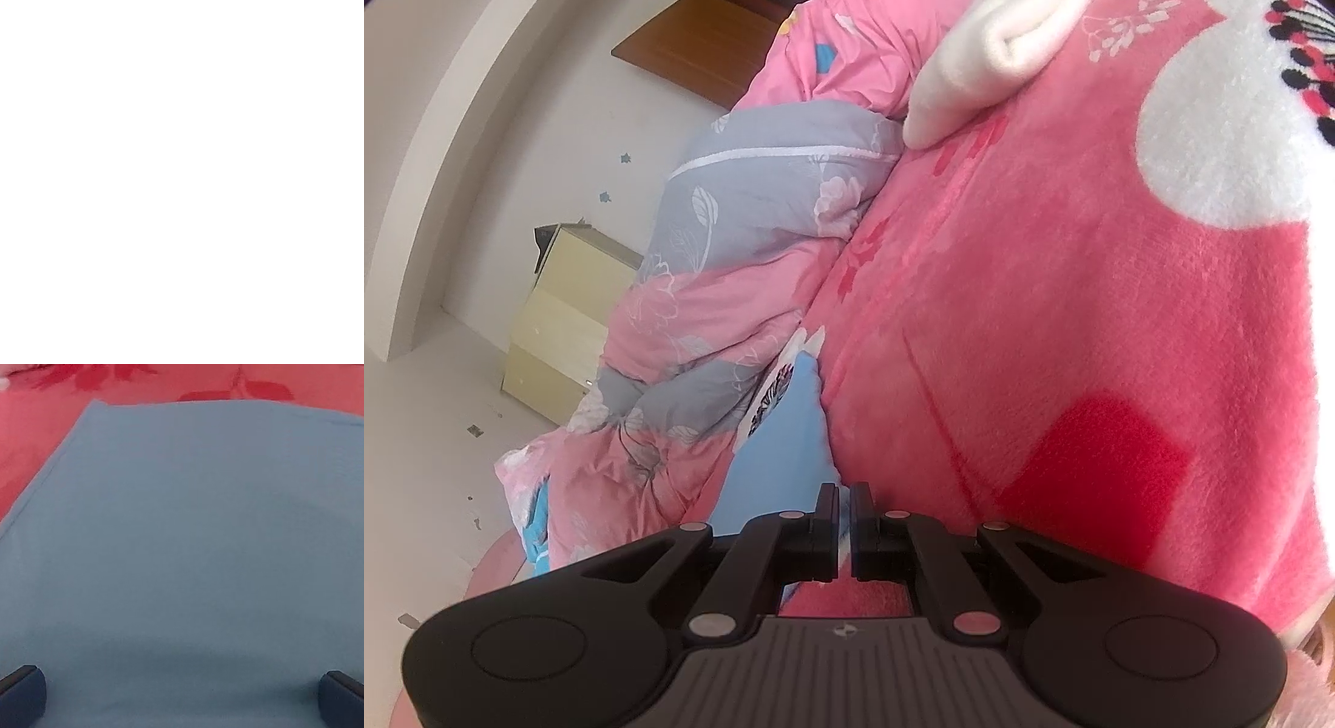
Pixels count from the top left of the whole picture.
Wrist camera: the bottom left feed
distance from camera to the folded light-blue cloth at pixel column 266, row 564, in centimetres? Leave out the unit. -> 18.4
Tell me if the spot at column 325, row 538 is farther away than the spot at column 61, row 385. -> No.
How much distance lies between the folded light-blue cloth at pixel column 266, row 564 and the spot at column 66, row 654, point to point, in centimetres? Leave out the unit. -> 9.3
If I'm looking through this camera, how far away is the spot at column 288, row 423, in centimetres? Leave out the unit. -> 29.6
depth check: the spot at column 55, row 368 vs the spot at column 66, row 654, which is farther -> spot at column 55, row 368
